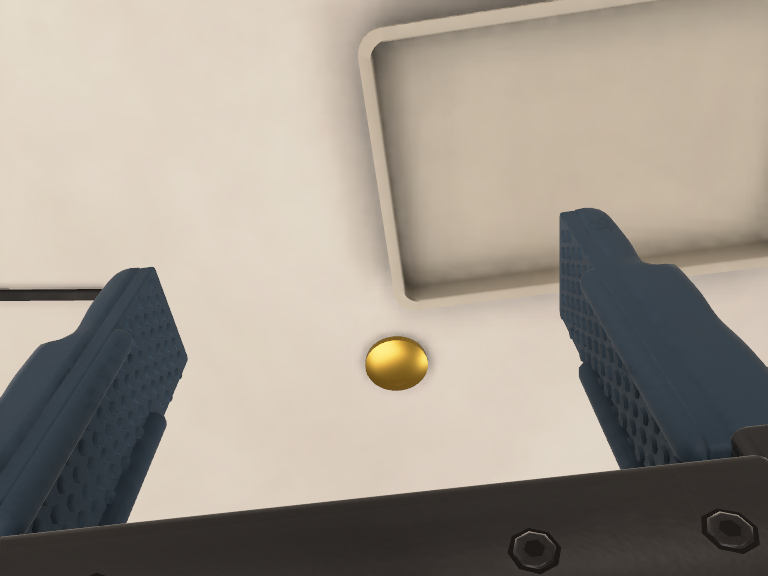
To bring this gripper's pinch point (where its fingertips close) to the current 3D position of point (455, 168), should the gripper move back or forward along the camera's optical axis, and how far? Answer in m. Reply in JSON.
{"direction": "forward", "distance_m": 0.216}

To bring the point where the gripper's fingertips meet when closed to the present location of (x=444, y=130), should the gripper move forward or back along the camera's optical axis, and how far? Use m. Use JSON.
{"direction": "forward", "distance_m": 0.205}

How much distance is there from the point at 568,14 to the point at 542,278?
15.1cm

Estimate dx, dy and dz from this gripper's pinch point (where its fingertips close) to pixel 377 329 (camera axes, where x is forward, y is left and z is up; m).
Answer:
(0.277, -0.001, -0.028)

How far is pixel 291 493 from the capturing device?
0.509 m

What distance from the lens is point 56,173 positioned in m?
0.373

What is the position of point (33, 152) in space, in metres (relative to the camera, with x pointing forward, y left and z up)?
(0.366, 0.204, 0.079)

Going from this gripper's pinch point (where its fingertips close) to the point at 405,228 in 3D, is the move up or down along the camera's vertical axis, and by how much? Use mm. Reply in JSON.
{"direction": "up", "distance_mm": 37}

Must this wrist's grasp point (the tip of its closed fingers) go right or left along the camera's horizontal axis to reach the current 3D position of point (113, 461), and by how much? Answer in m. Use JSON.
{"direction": "left", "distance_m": 0.046}

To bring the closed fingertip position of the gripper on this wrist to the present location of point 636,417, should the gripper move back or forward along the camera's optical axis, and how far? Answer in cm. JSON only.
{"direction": "back", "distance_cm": 4.7}

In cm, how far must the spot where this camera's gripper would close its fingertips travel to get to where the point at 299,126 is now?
23.1

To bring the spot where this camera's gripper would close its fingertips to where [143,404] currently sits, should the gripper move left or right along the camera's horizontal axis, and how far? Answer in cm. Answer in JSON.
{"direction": "left", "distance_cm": 4.6}

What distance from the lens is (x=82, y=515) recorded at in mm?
106

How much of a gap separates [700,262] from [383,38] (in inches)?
9.11

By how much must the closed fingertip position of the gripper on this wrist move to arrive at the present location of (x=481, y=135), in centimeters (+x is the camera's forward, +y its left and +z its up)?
(20.7, -6.1, 8.8)

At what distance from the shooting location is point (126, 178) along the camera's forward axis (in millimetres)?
375

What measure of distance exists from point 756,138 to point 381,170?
0.716 ft

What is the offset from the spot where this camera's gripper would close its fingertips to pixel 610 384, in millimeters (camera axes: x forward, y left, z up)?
(-34, -48, -18)

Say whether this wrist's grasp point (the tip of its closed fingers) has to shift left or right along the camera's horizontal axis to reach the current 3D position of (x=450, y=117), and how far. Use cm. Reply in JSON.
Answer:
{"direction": "right", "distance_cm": 4.3}

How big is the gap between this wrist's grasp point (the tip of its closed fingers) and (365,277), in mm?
257
